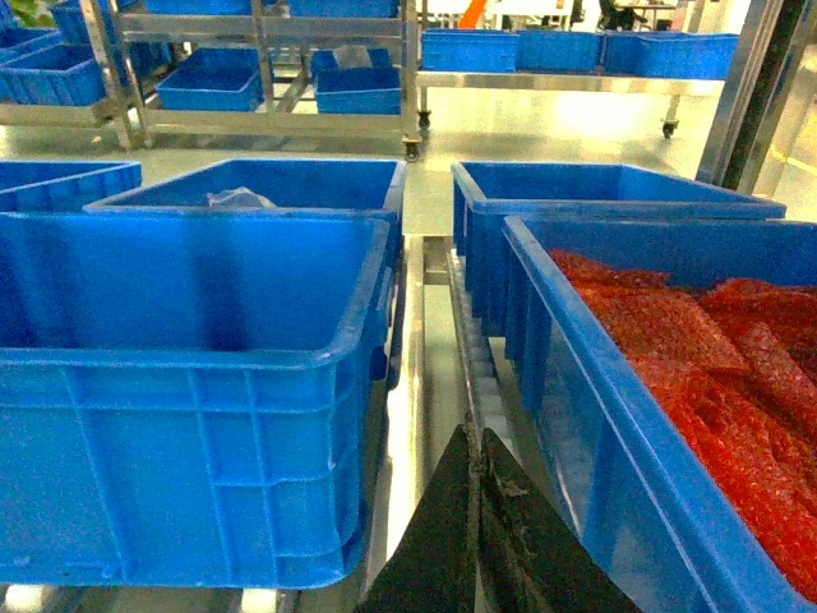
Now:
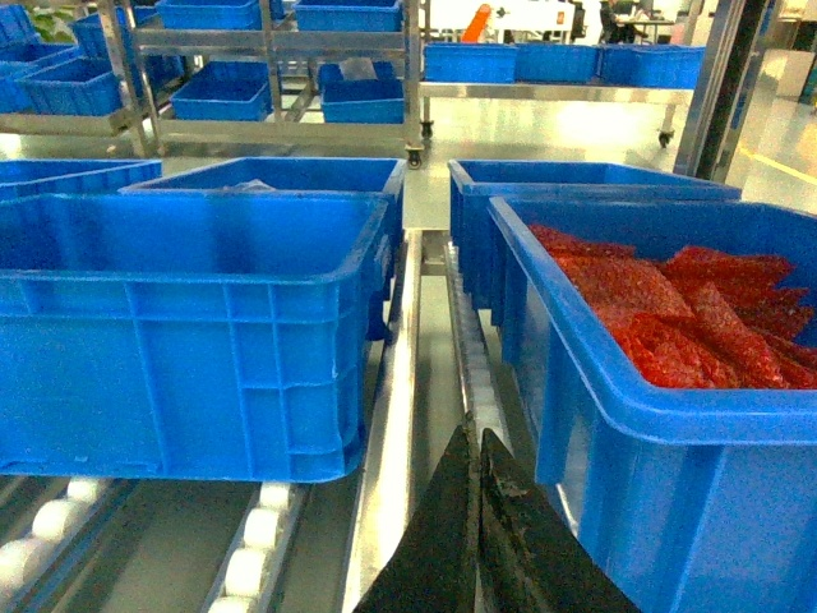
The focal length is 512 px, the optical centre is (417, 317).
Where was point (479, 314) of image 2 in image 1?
[490, 343]
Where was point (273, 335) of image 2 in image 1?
[253, 426]
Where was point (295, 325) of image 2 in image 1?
[281, 413]
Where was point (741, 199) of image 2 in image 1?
[785, 218]
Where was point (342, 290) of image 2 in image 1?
[339, 368]
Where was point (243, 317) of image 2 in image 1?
[214, 405]
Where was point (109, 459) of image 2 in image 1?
[56, 560]
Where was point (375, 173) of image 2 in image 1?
[374, 176]
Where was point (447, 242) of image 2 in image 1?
[450, 249]
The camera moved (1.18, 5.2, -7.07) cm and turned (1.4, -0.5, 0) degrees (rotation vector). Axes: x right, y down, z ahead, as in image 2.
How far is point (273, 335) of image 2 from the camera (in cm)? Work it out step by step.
In image 1: (253, 426)
Lens distortion: small
Without the rotation = (253, 426) rotated by (-1.4, 0.5, 0) degrees = (257, 439)
Parallax in y = 439 − 335 = 104 px
Pixels from centre = 439 − 317 = 122 px
Depth = (focal length × move down − pixels from centre × move ahead) / parallax = (512 × 5.2 − 122 × (-7.07)) / 104 = (2662.4 − (-862.54)) / 104 = 3524.94 / 104 = 33.9 cm
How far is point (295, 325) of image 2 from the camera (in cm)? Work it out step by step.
In image 1: (281, 413)
Lens distortion: small
Without the rotation = (281, 413) rotated by (-1.4, 0.5, 0) degrees = (285, 426)
Parallax in y = 426 − 325 = 101 px
Pixels from centre = 426 − 317 = 109 px
Depth = (focal length × move down − pixels from centre × move ahead) / parallax = (512 × 5.2 − 109 × (-7.07)) / 101 = (2662.4 − (-770.63)) / 101 = 3433.03 / 101 = 34.0 cm
